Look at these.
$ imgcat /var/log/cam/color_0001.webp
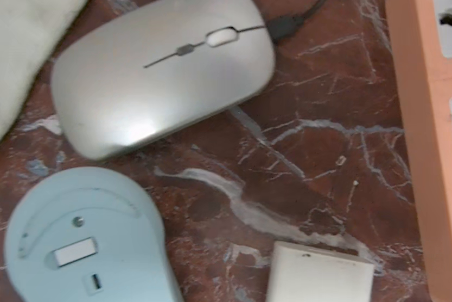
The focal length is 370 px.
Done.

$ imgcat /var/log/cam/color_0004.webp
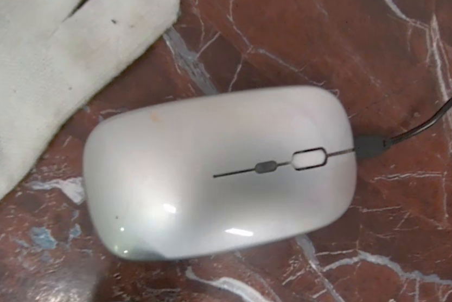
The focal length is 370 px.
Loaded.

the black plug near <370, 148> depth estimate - 6.4in.
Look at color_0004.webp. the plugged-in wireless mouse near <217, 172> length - 4.2in.
